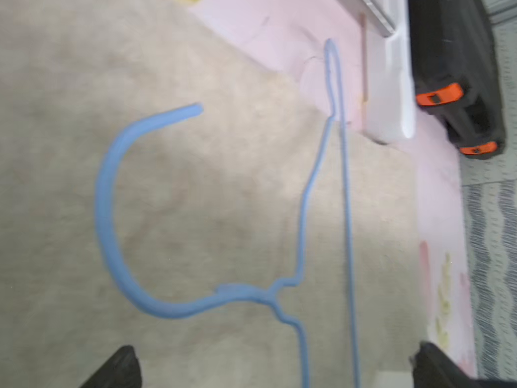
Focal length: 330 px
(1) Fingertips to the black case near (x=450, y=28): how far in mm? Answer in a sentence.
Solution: From the fingertips, the distance to the black case near (x=450, y=28) comes to 444 mm.
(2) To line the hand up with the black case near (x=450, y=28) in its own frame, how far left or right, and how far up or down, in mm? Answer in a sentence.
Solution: The alignment correction needed for the black case near (x=450, y=28) in gripper coordinates is 216 mm right and 52 mm up.
